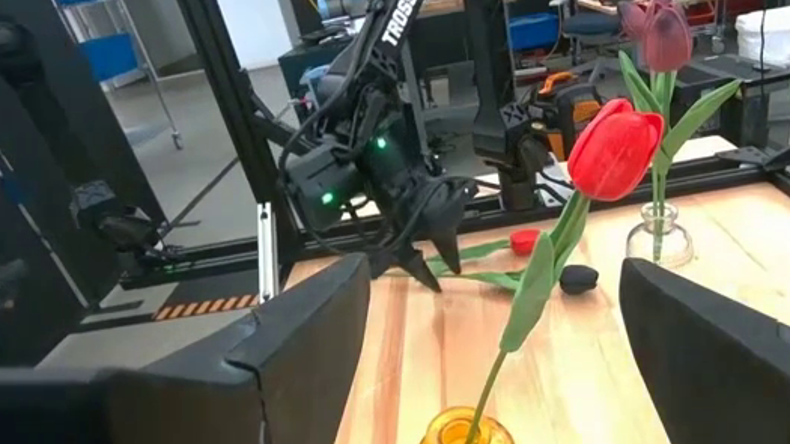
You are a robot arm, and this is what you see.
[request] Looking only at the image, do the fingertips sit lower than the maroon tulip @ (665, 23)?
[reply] yes
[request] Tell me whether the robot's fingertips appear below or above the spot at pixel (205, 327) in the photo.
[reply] above
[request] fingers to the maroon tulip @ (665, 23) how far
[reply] approximately 28.2cm
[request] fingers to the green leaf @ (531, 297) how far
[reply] approximately 14.0cm
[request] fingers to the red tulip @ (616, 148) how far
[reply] approximately 12.0cm
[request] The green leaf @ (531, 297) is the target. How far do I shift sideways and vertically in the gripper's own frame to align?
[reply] 2.9cm right, then 7.9cm down
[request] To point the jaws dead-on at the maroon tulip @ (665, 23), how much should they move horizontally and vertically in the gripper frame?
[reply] 13.1cm right, then 4.6cm up
